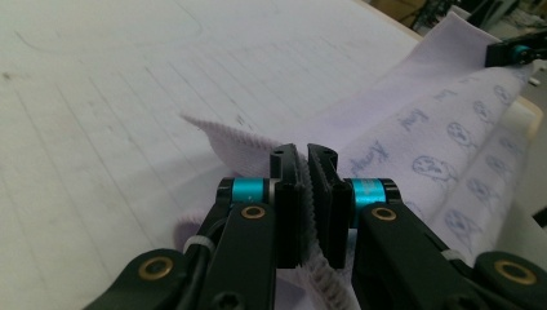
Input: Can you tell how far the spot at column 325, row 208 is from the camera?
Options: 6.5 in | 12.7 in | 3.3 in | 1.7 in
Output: 3.3 in
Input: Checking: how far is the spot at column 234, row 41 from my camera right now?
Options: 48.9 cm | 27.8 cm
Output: 27.8 cm
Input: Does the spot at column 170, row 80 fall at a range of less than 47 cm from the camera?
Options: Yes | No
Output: Yes
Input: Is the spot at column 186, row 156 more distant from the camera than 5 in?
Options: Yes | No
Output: Yes
